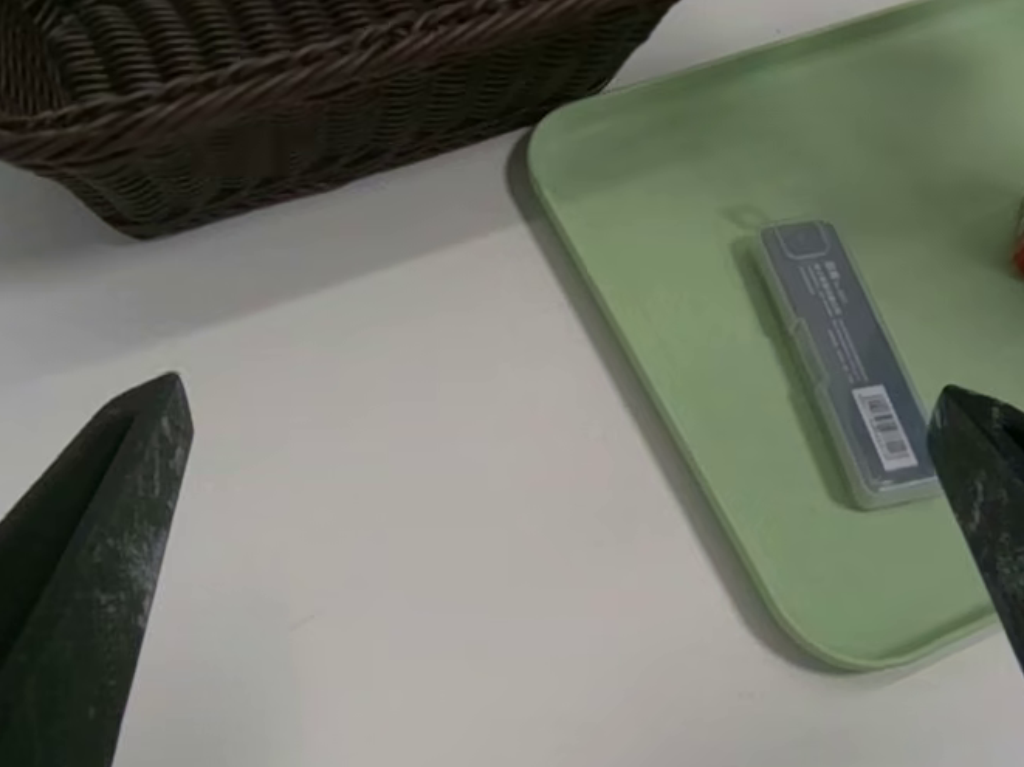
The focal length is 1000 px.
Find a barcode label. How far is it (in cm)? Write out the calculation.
Pixel: (877, 408)
Endpoints: (868, 388), (902, 468)
Span in pixels = √((902 - 868)² + (468 - 388)²) = 87 px
Real span ≈ 3.2 cm
Distance from the camera = focal length · real span / span in pixels = 1000 · 3.2 / 87 = 36.8 cm
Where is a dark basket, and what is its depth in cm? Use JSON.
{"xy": [202, 44], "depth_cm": 45.1}
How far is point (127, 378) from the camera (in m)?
0.388
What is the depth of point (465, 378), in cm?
39.0
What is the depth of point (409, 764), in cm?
32.4
